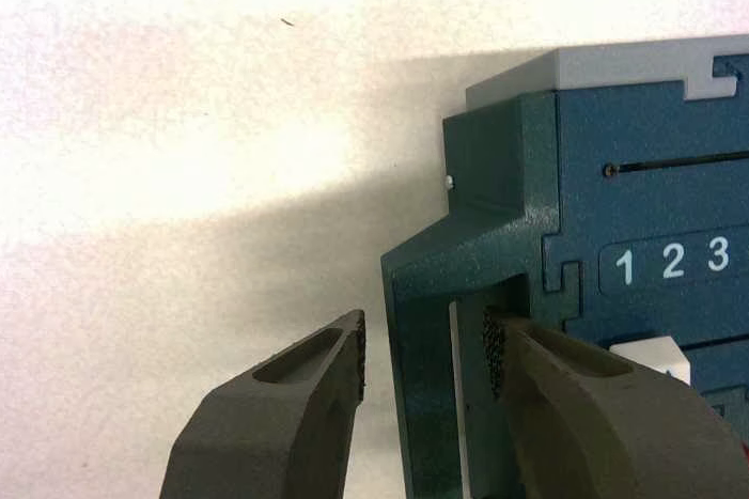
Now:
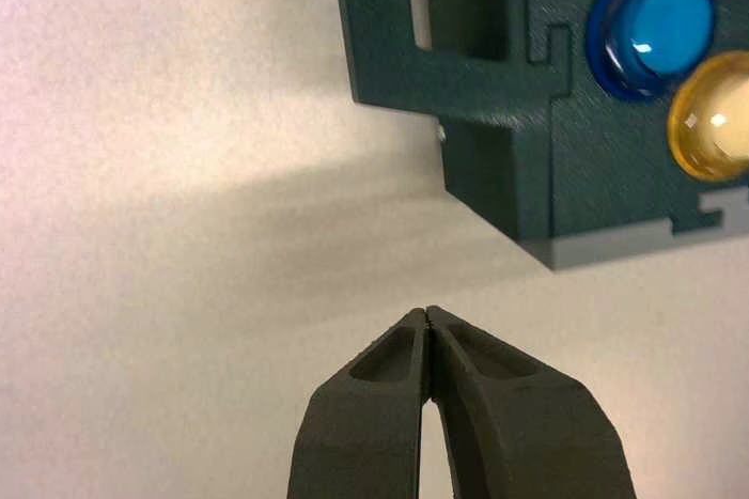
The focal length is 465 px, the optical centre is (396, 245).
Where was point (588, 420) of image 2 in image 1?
on the gripper
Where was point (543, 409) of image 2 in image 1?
on the gripper
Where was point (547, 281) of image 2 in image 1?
out of view
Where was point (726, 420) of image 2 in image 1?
out of view
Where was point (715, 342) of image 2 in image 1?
out of view
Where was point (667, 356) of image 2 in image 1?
out of view
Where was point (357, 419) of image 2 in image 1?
on the gripper
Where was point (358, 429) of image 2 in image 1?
on the gripper
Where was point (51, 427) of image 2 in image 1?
out of view
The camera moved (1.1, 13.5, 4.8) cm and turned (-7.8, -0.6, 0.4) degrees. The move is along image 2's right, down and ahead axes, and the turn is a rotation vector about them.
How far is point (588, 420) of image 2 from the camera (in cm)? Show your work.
Match in image 1: it moves with the camera, so can't triangulate
Depth ≈ 7.3 cm
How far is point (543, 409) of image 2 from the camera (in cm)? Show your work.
Match in image 1: it moves with the camera, so can't triangulate
Depth ≈ 7.7 cm
